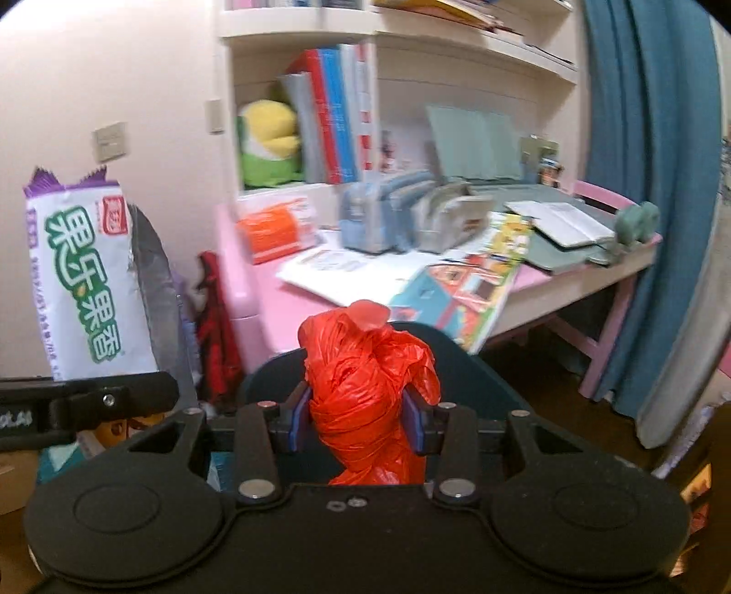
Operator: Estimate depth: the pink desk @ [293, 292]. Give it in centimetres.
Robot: About 45 cm.
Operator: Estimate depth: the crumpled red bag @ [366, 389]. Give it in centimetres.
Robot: About 12 cm.
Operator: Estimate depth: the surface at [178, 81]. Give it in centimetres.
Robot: About 59 cm.
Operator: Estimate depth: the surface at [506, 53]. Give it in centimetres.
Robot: About 66 cm.
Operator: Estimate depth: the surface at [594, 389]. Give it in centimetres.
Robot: About 110 cm.
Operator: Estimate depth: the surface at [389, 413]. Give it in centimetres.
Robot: About 12 cm.
